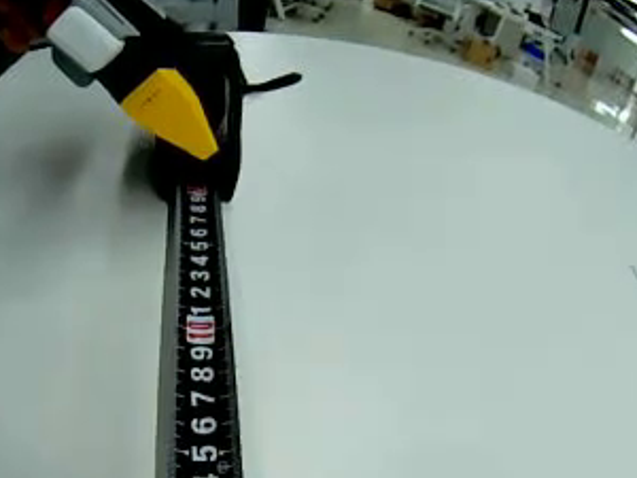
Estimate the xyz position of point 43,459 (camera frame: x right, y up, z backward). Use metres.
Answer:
(-0.093, -0.073, -0.119)

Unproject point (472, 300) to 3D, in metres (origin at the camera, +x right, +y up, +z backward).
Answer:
(0.083, -0.028, -0.230)

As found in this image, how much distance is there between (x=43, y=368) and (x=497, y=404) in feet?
0.640

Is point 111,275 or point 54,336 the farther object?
point 111,275

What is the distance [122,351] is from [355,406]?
0.095 meters

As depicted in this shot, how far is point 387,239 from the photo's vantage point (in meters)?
0.252

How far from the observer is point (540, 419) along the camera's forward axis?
0.182 m

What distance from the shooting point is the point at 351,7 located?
4.651m

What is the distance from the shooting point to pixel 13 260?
0.188m

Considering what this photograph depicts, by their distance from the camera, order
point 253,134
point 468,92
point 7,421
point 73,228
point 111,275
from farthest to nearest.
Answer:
point 468,92, point 253,134, point 73,228, point 111,275, point 7,421

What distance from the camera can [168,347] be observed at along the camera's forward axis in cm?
15.3

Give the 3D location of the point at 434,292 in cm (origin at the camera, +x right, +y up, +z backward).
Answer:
(6.0, -2.5, -22.7)

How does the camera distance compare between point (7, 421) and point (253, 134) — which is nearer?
point (7, 421)

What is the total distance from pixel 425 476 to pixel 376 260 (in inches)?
4.54

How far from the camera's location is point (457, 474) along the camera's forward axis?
0.152m

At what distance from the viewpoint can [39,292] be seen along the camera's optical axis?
0.176 m

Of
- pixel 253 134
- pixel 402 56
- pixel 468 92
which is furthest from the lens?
pixel 402 56

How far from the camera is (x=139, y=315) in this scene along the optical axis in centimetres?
17.6

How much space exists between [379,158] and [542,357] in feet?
0.585

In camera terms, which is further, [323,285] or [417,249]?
[417,249]

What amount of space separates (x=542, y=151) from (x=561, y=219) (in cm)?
15.0

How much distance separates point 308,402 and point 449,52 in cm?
454.8

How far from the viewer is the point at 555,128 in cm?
56.2
